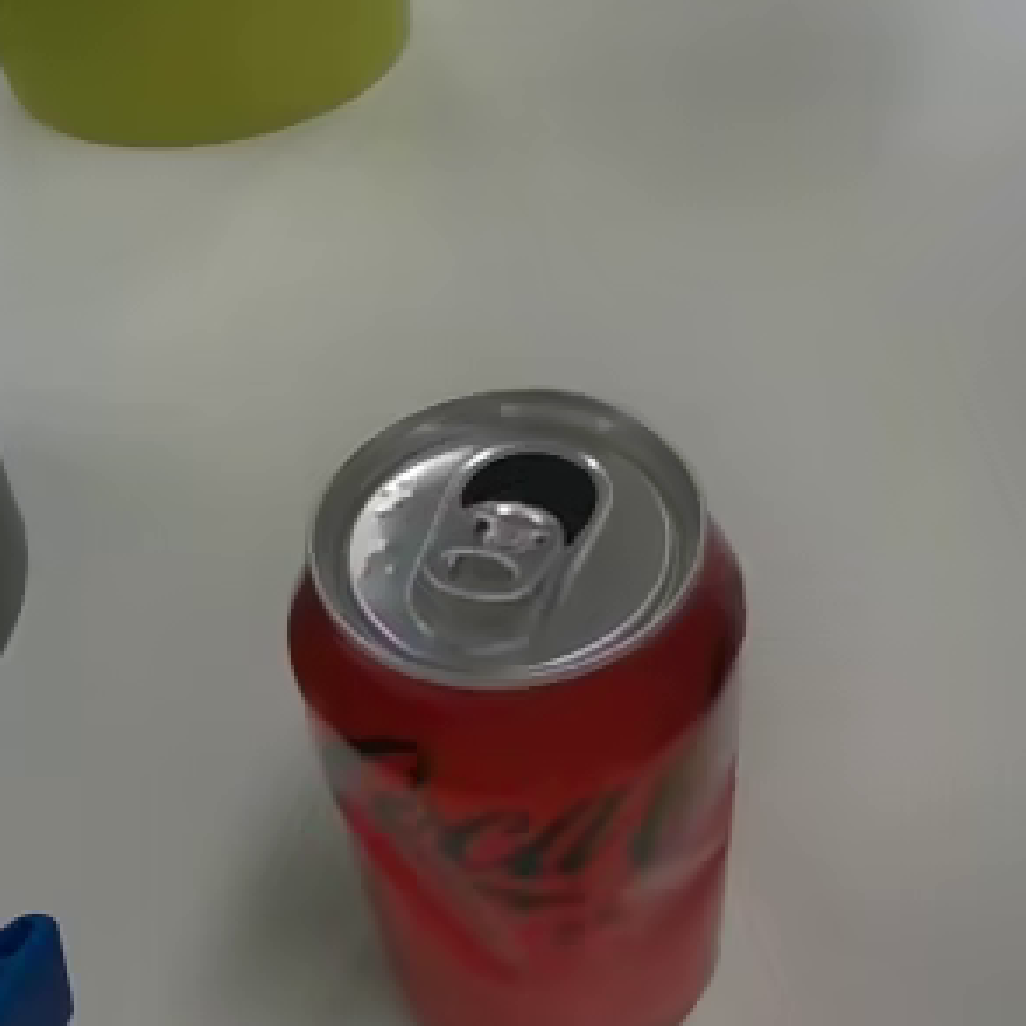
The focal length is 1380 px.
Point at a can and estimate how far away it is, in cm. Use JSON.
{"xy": [516, 681], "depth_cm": 17.3}
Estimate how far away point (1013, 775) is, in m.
0.30
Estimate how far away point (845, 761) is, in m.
0.31
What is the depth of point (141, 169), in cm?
48.5
